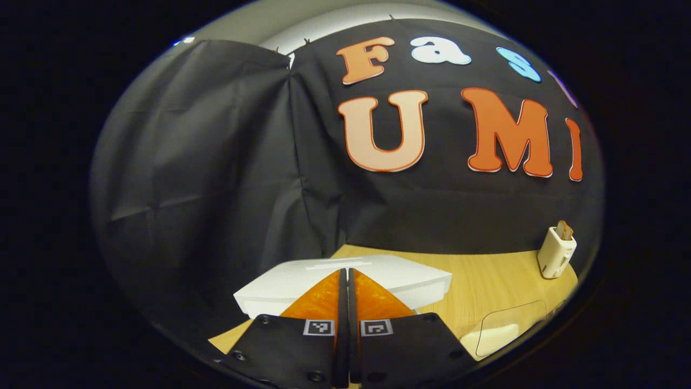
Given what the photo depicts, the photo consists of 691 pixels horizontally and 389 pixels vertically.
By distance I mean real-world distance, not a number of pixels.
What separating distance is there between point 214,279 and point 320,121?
91.5cm

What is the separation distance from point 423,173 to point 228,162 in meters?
0.703

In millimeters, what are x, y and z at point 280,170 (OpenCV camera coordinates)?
(-290, -136, 739)

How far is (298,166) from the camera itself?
0.807 meters

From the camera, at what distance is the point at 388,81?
1.623ft

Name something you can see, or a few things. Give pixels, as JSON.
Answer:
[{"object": "lid", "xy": [389, 279]}]

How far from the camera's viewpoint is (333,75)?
0.621 meters

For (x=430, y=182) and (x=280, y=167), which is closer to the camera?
(x=430, y=182)

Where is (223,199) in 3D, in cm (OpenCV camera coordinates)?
(-44.4, 1.2, 52.6)

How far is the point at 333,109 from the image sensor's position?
68.2 centimetres

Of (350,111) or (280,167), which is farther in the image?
(280,167)

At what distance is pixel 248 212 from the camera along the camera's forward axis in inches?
24.38

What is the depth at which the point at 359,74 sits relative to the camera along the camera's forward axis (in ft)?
1.809

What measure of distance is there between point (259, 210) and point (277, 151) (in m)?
0.316

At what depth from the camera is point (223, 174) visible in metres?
0.522

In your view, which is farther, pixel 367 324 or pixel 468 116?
pixel 468 116

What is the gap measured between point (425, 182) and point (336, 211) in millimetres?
446

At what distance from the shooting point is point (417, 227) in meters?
0.606
